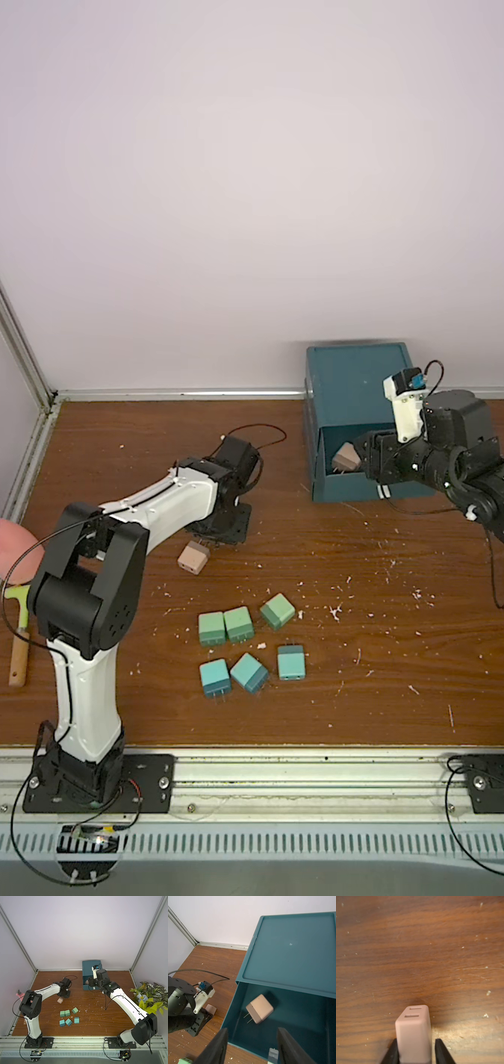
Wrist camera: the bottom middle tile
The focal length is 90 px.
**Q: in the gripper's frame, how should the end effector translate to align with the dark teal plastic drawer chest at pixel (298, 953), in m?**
I'd say 0.102 metres right and 0.047 metres up.

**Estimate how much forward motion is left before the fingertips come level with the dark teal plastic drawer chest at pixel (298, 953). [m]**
Roughly 0.130 metres.

